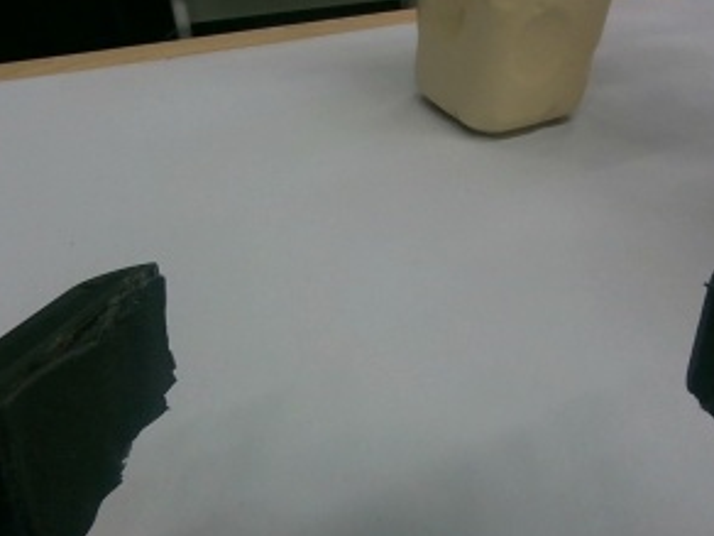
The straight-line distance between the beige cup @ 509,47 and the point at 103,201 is 20.8 cm.
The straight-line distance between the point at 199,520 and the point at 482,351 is 10.3 cm.
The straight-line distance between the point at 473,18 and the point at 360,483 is 22.0 cm.
